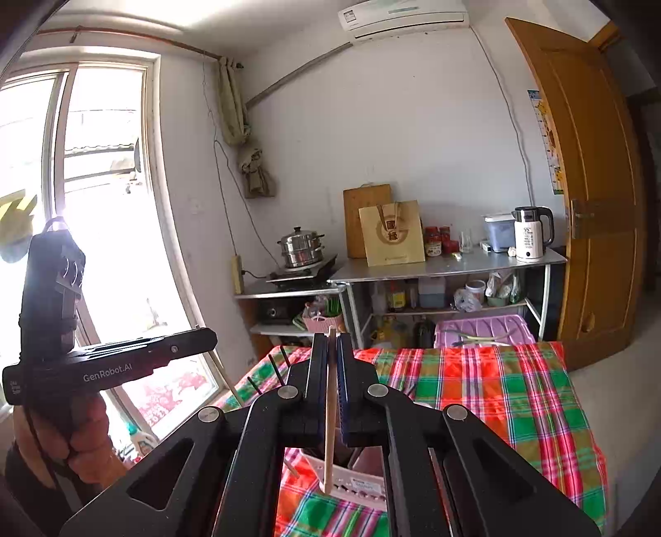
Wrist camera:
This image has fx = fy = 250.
(1) Camera-to-white holder at (360, 481) range in meters?
Solution: 0.22 m
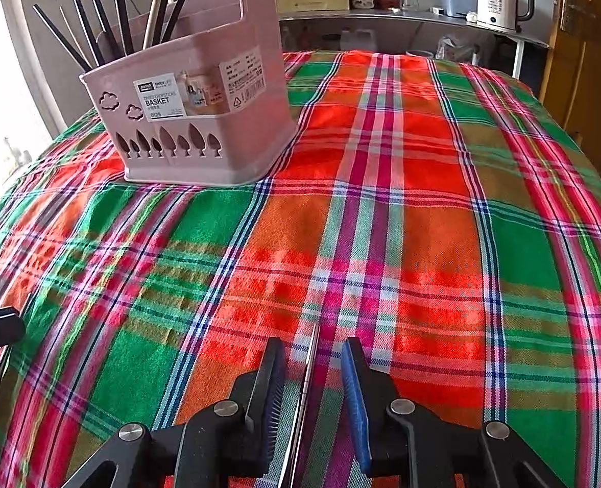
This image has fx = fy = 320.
(2) Camera-to-point (472, 104) range in meters?
Solution: 0.29 m
